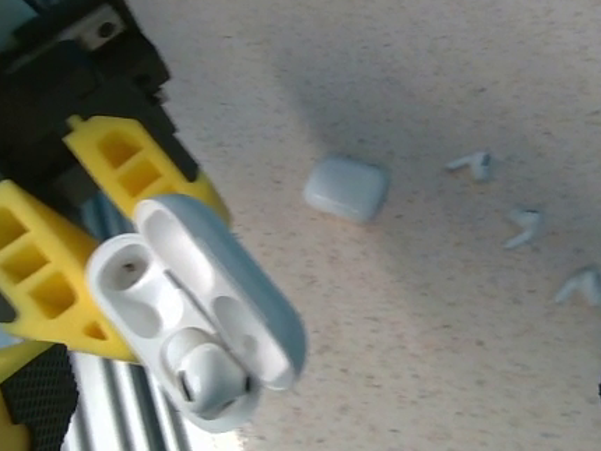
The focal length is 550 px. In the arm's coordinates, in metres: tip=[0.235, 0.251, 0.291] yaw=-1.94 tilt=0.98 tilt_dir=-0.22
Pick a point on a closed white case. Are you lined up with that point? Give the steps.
Closed white case: at (345, 186)
Spot straight below the gripper: (434, 440)
Offset right in the picture ≈ -0.048 m
Offset up in the picture ≈ 0.169 m
Picture right, in the arm's axes = (cos(yaw), sin(yaw)) = (cos(-1.94), sin(-1.94)) = (-0.361, -0.933)
Picture up, in the arm's axes = (-sin(yaw), cos(yaw)) = (0.933, -0.361)
Move = offset right · picture right + offset up · picture up = -0.048 · (-0.361, -0.933) + 0.169 · (0.933, -0.361) = (0.175, -0.016) m
New position = tip + move = (0.235, 0.251) + (0.175, -0.016) = (0.410, 0.235) m
Distance to move = √(0.175² + (-0.016)²) = 0.176 m
Lined up (within 0.02 m)? 0.176 ≥ 0.02, so no
